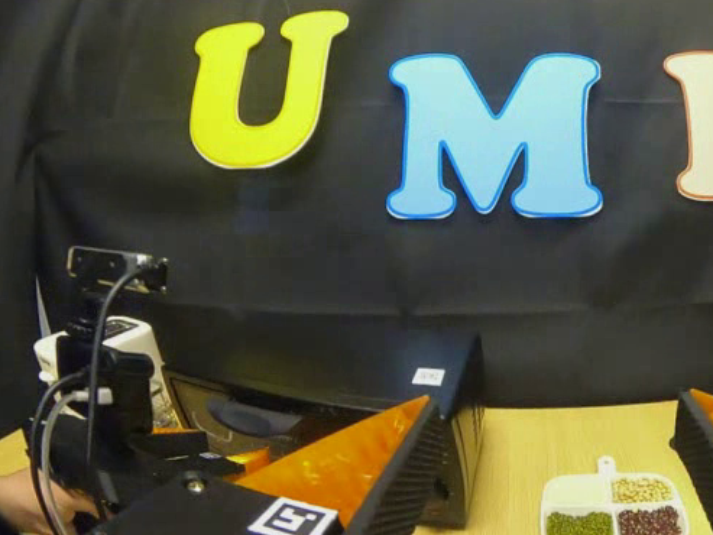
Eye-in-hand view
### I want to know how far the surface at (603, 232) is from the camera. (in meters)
0.610m

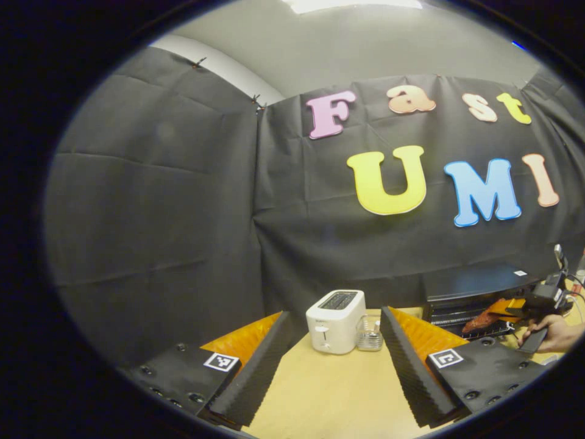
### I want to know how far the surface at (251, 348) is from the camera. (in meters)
0.088m

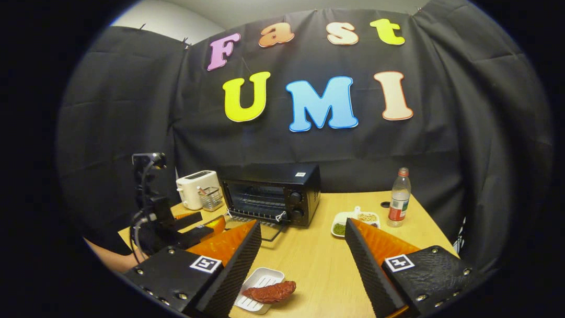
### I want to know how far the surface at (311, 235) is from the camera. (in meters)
0.470m

